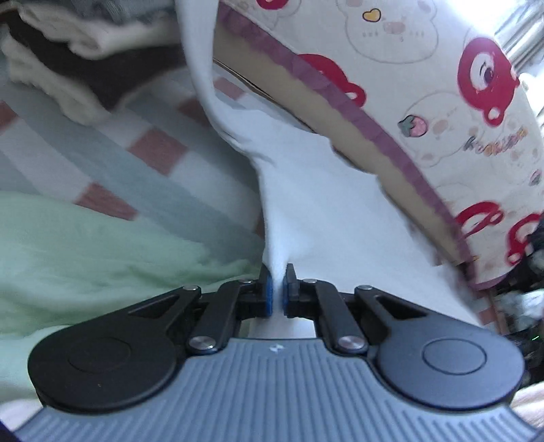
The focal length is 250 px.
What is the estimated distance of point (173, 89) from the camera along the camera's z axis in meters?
0.372

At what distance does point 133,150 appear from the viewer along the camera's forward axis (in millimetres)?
269

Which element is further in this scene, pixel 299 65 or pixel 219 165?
pixel 299 65

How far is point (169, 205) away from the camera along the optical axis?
0.265 m

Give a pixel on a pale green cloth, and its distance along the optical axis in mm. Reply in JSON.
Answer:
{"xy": [84, 244], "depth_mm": 177}

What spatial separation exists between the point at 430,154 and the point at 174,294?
0.646 metres

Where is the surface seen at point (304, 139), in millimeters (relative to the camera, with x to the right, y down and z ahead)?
(58, -158, 502)

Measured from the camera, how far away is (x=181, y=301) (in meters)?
0.083

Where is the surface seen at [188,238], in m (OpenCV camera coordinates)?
(-0.093, 0.024, 0.257)

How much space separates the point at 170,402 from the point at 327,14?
1.979 ft

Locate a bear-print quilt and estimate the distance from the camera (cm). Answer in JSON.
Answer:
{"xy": [425, 85], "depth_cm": 44.0}

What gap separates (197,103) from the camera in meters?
0.388

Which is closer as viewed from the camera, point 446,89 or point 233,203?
point 233,203

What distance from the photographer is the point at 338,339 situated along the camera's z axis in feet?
0.204

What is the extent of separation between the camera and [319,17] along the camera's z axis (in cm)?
40.9

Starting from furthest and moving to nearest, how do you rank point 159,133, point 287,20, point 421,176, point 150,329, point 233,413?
point 421,176
point 287,20
point 159,133
point 150,329
point 233,413

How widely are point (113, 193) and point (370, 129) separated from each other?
54.1 centimetres

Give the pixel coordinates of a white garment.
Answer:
(323,210)

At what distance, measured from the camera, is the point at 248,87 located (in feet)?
1.725

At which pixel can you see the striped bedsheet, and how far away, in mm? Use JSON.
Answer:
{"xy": [119, 146], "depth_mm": 259}

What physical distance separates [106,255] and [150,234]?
0.175 feet
